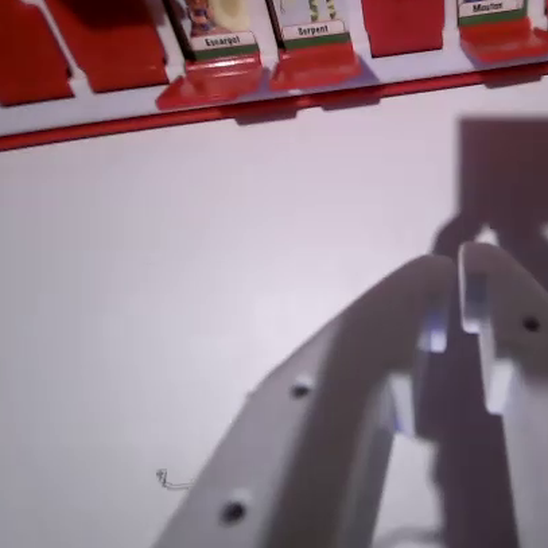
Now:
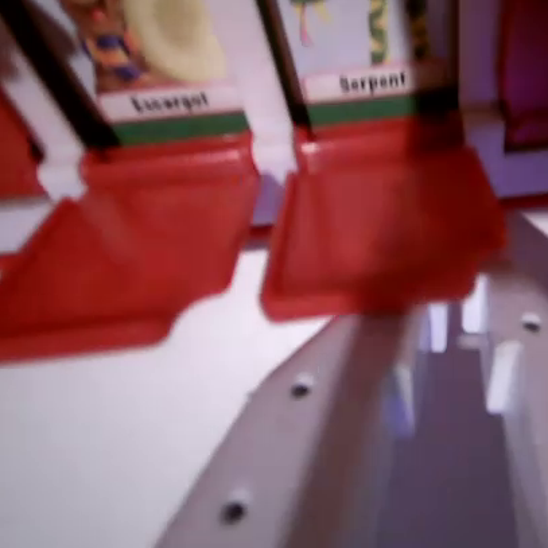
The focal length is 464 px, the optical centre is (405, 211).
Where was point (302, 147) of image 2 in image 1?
[282, 58]
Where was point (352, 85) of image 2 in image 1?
[303, 31]
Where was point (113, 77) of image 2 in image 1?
[199, 29]
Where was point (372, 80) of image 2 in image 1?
[312, 28]
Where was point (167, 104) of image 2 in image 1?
[221, 41]
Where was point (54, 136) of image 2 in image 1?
[173, 52]
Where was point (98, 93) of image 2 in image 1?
[191, 36]
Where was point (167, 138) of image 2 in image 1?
[220, 58]
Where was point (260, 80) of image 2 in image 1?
[264, 27]
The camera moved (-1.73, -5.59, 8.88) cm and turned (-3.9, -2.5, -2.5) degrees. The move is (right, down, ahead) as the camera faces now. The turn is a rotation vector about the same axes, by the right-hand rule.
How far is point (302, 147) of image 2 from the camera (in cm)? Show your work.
Match in image 1: (282, 58)
Lens distortion: small
Corrected for the turn = (282, 58) rotated by (3.9, 2.5, 2.5) degrees = (308, 19)
Parallax in y = 19 - 147 = -128 px
Pixels from centre = 19 - 211 = -192 px
Depth = (focal length * move down - pixels from centre * move ahead) / parallax = (464 * (-5.59) - (-192) * 8.88) / (-128) = (-2593.76 - (-1704.96)) / (-128) = -888.8 / (-128) = 6.9 cm
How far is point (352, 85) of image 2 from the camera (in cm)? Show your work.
Match in image 1: (303, 31)
Lens distortion: small
Corrected for the turn = (303, 31) rotated by (3.9, 2.5, 2.5) degrees = (330, -9)
Parallax in y = -9 - 85 = -94 px
Pixels from centre = -9 - 211 = -220 px
Depth = (focal length * move down - pixels from centre * move ahead) / parallax = (464 * (-5.59) - (-220) * 8.88) / (-94) = (-2593.76 - (-1953.6)) / (-94) = -640.16 / (-94) = 6.8 cm
